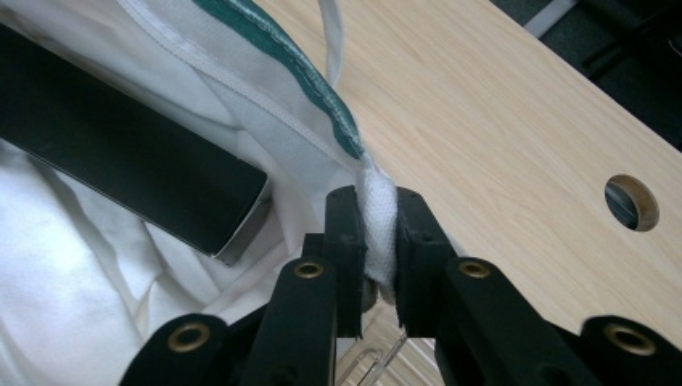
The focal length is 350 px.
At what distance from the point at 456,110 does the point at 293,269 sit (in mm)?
254

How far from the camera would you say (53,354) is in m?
0.16

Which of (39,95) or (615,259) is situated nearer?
(39,95)

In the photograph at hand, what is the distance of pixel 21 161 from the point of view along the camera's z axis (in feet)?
0.66

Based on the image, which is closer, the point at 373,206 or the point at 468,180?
the point at 373,206

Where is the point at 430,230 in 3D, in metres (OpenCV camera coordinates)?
(0.021, 0.009, 0.081)

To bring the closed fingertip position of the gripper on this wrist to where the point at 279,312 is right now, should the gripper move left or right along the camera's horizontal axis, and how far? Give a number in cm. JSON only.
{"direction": "left", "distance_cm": 1.9}

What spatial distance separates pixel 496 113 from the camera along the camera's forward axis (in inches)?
11.55

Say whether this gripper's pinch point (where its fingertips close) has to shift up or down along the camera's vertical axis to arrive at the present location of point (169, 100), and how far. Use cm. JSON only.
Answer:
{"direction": "up", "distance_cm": 6.5}

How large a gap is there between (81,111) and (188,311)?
115 millimetres

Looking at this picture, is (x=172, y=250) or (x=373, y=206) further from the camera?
(x=172, y=250)

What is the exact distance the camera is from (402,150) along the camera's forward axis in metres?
0.27

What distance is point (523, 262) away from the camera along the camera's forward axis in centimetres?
24.9

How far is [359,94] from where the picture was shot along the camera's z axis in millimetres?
277

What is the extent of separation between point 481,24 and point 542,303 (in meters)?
0.25

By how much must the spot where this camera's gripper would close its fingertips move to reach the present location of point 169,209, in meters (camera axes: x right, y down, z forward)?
(-0.089, 0.001, 0.050)

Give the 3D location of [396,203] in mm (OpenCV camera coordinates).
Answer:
(16, 3, 97)

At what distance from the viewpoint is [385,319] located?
21.8 centimetres

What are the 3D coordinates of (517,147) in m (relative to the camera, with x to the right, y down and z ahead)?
(0.144, -0.037, 0.284)

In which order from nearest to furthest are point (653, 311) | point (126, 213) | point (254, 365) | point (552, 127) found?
point (254, 365) → point (126, 213) → point (653, 311) → point (552, 127)

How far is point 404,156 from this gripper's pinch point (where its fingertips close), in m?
0.16

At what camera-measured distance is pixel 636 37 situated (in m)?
1.03

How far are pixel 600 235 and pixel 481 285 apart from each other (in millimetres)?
269

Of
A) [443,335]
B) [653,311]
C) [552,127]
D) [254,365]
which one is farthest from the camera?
[552,127]

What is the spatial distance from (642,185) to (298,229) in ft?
0.97

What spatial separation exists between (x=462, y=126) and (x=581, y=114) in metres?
0.12

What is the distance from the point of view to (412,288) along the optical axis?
7.8 centimetres
